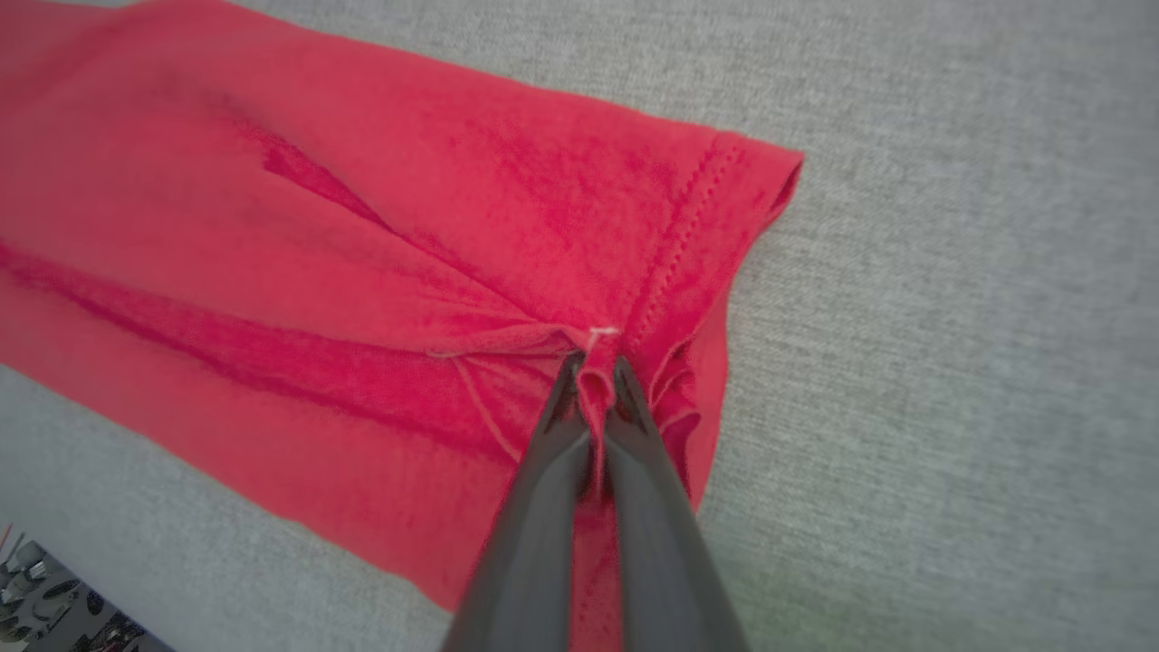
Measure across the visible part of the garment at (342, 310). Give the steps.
Physical span ~ 13.6 cm
Edges: (289, 518), (408, 53)
Apparent span = sqrt((408 - 289)**2 + (518 - 53)**2) = 480 px
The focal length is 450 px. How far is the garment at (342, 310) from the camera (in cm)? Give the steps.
Distance = focal length * physical span / apparent span = 450 * 13.6 / 480 = 12.8 cm
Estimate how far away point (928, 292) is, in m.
0.09
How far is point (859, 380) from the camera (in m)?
0.10
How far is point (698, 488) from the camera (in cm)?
9.8
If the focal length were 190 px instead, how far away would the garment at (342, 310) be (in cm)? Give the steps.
Distance = focal length * physical span / apparent span = 190 * 13.6 / 480 = 5.4 cm
